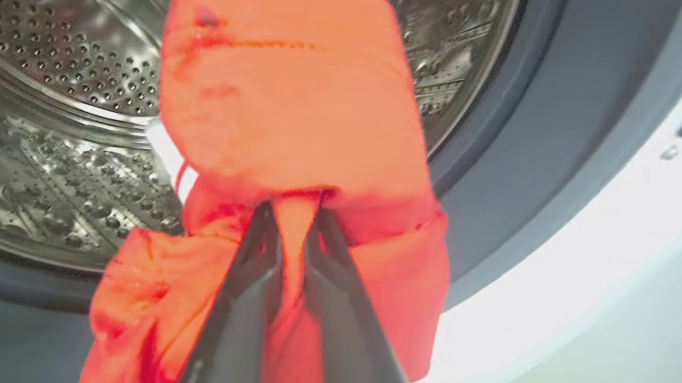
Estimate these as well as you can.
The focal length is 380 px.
Prompt: I want to know how far the surface at x=589, y=111 is from the camera. In metres, please. No need to be exact.
Response: 0.19

Prompt: Is the distance from the camera to the surface at x=32, y=294 smaller than the distance from the camera to the surface at x=493, y=218? Return a boolean.
Response: true

Prompt: Out of the surface at x=506, y=131 and the surface at x=32, y=237, which is closer in?
Response: surface at x=32, y=237

Prompt: Could you estimate how far the surface at x=66, y=248 is from the camera, in metres? No need to be exact.
Response: 0.21

